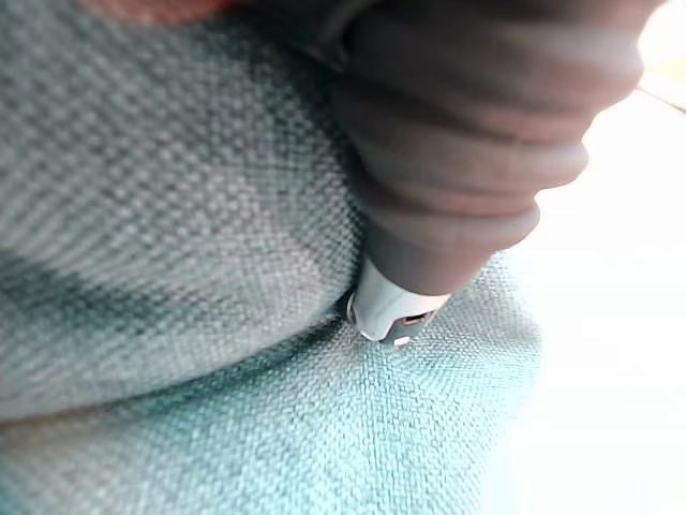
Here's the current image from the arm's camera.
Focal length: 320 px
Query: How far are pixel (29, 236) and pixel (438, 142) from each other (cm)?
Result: around 8.6 centimetres
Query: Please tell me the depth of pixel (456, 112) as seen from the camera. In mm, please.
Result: around 64 millimetres
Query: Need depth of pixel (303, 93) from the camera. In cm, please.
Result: around 8.2 centimetres
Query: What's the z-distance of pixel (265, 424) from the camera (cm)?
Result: around 9.8 centimetres
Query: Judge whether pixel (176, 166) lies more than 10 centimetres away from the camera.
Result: no
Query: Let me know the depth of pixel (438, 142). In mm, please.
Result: around 68 millimetres
